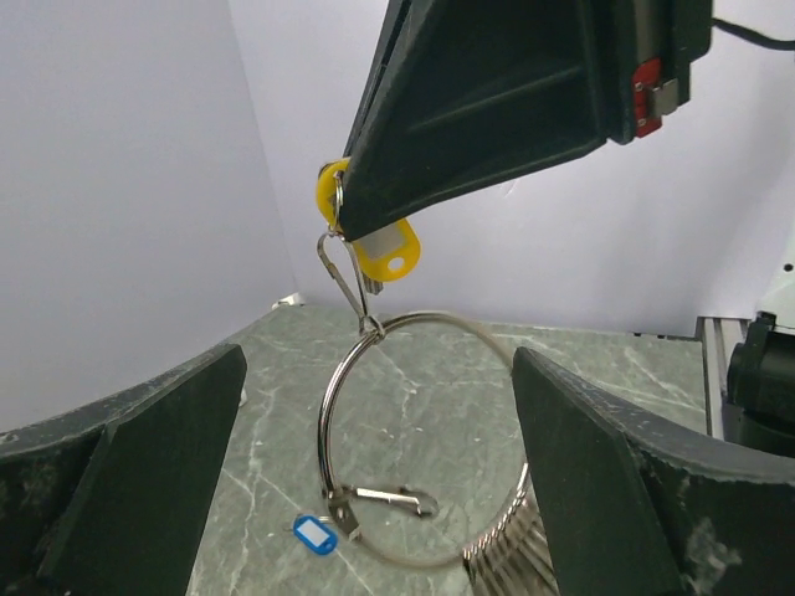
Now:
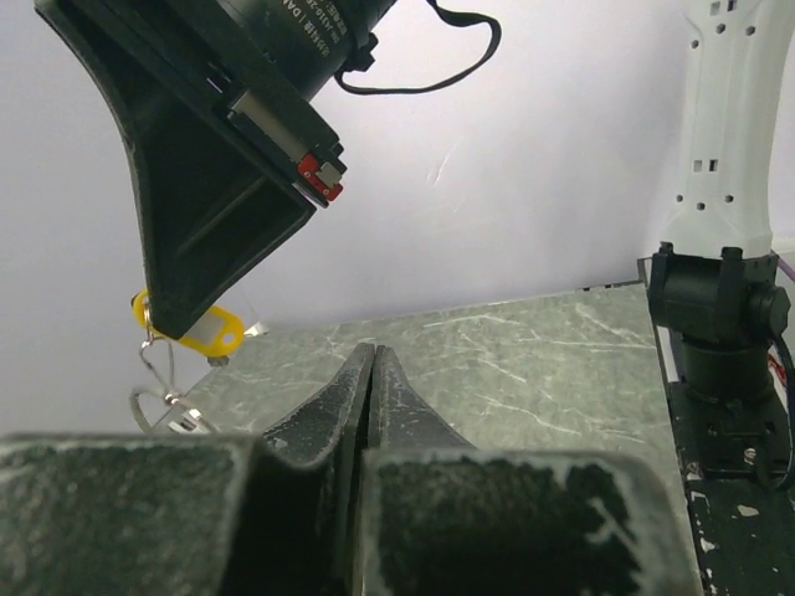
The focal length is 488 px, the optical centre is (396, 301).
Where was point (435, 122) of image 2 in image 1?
hidden
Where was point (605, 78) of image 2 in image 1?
[712, 125]
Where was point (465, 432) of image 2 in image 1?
[489, 451]
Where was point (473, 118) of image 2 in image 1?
hidden
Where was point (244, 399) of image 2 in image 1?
[271, 364]
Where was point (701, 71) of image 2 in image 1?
out of view
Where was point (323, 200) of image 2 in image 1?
moved
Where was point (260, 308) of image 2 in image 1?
[302, 279]
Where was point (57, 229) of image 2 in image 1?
[132, 159]
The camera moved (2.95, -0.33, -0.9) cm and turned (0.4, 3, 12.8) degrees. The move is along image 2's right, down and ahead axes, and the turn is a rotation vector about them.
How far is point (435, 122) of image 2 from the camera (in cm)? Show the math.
In image 1: hidden, so can't triangulate
Estimated depth ≈ 68.0 cm
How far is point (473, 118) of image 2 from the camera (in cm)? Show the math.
In image 1: hidden, so can't triangulate
Estimated depth ≈ 66.0 cm
